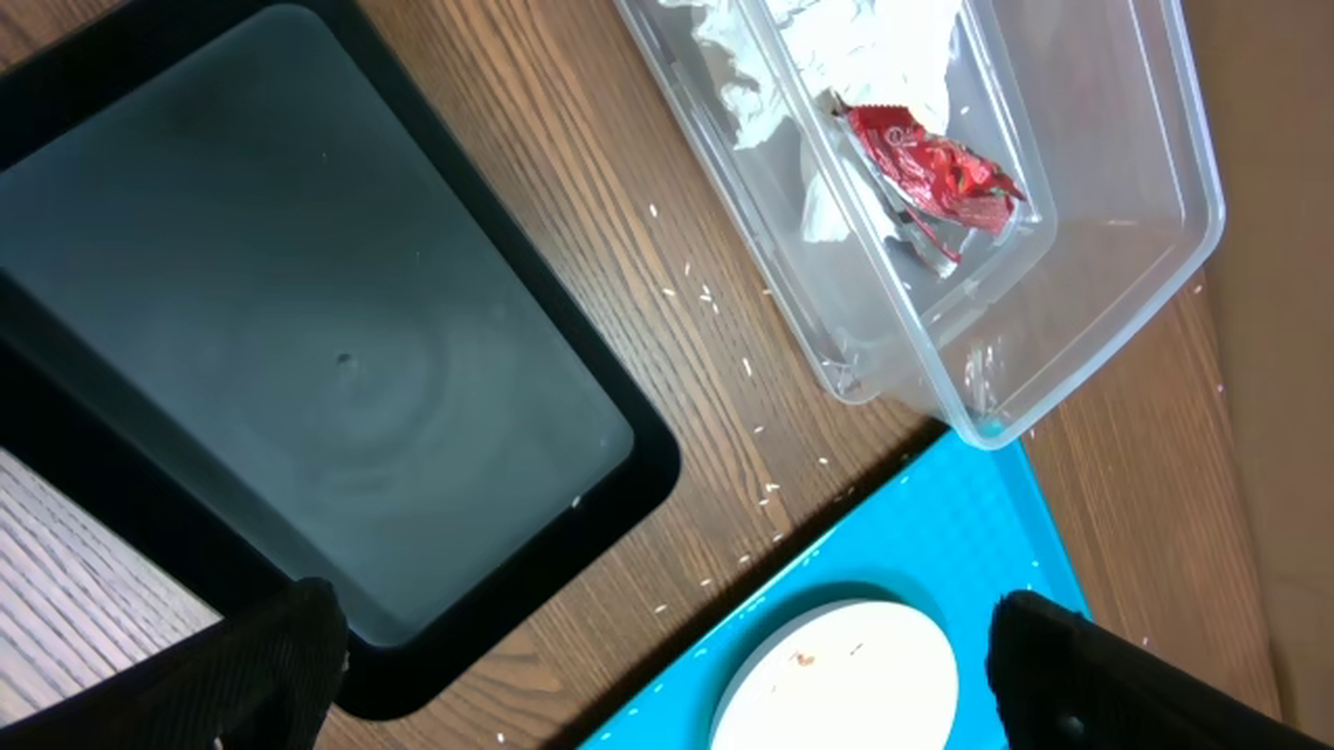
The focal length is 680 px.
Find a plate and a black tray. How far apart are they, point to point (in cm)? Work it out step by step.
Plate: pixel (834, 678), depth ≈ 43.3 cm
Black tray: pixel (272, 355), depth ≈ 28.4 cm
Offset across the image ≈ 34.0 cm
Depth offset = 43.3 - 28.4 = 14.9 cm
Straight-line distance = √(offset across the image² + depth offset²) = √(34.0² + 14.9²) = 37.1 cm
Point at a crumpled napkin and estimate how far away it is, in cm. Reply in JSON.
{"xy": [834, 53], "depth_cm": 32.6}
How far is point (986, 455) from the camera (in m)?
0.45
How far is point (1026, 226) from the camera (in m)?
0.41
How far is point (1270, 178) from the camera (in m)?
0.44
